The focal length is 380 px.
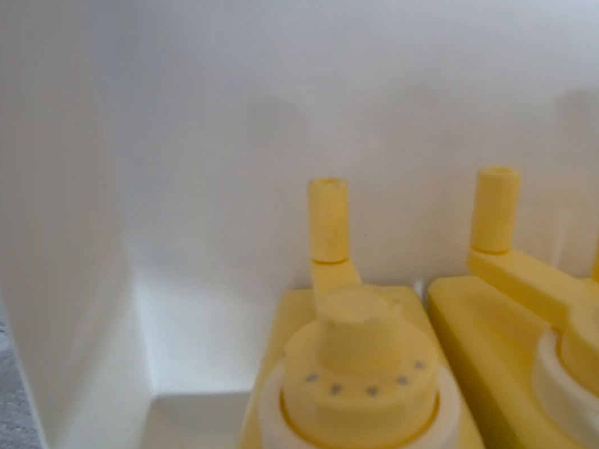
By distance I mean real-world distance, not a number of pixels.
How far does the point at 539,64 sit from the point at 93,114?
0.126 metres

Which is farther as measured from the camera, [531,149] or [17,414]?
[17,414]

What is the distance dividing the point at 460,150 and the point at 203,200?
3.14 inches

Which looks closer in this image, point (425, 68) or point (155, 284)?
point (425, 68)

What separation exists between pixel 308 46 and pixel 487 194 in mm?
62

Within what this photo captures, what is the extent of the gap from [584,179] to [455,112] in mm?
50

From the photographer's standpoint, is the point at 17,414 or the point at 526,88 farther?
the point at 17,414

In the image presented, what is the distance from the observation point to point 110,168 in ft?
0.398

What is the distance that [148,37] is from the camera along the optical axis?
0.367 ft

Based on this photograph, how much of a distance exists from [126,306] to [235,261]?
1.45 inches

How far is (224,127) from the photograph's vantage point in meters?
0.117

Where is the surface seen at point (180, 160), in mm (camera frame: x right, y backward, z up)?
(-33, -120, 17)

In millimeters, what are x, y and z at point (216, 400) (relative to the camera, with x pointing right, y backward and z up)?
(-30, -141, -62)

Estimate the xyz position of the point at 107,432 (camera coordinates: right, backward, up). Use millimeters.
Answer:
(-57, -120, -60)

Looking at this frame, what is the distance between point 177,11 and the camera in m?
0.110

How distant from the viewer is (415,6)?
4.16 inches

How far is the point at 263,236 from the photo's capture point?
0.408ft

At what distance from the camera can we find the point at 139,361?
136 mm

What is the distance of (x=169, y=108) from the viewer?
0.116 metres

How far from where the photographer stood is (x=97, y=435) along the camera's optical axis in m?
0.115
